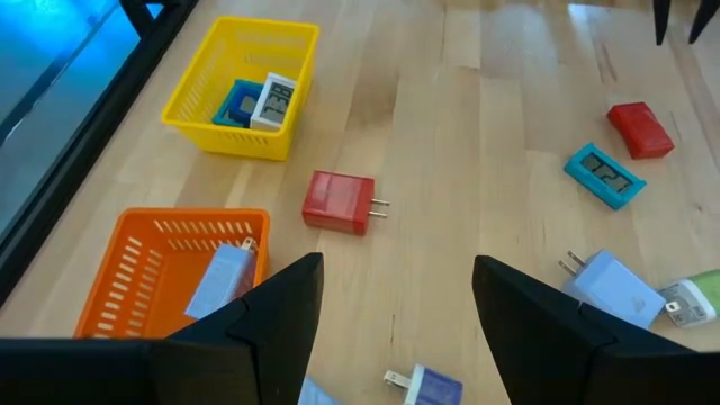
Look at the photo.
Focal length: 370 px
[INFO] side shift to align with the orange bin at column 170, row 270: Left by 173 mm.
[INFO] the yellow bin at column 254, row 47 approach depth from the gripper tips: 347 mm.
[INFO] forward gap from fingertips along the tool axis to the orange bin at column 170, row 270: 171 mm.
[INFO] the yellow bin at column 254, row 47 side-to-side offset relative to the gripper: Left by 134 mm.
[INFO] gripper-frame up/down to the orange bin at column 170, row 270: Down by 100 mm.
[INFO] up-down alignment to the yellow bin at column 254, row 47, tool frame: Up by 84 mm.
